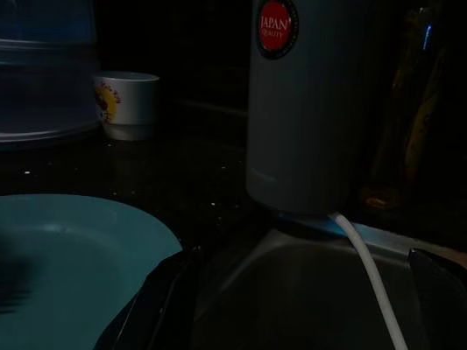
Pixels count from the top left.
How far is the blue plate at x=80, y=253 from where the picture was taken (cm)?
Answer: I'd estimate 24.2 cm.
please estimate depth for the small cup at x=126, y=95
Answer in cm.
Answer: It's roughly 44.7 cm from the lens.
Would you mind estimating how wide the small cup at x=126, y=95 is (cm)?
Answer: About 7.7 cm, judging by the image.
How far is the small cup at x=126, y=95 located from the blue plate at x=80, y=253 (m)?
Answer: Around 0.273 m, point to point.
